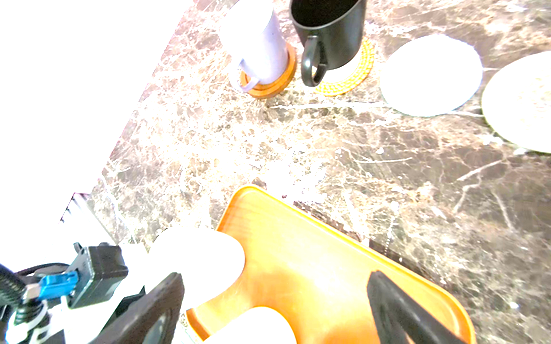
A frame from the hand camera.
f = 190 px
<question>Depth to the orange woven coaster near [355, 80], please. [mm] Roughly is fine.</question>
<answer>288</answer>
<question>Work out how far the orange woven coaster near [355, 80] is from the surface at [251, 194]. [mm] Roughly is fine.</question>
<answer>225</answer>
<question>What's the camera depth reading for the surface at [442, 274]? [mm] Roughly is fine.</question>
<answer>203</answer>
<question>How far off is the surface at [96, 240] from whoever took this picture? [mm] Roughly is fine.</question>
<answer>449</answer>
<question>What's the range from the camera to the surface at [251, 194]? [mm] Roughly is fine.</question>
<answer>313</answer>
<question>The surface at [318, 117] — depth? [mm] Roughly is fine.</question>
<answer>303</answer>
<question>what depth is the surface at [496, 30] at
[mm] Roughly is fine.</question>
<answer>236</answer>
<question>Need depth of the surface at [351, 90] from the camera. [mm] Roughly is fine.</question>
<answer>291</answer>
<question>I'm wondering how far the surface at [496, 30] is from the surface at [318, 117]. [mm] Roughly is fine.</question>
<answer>229</answer>
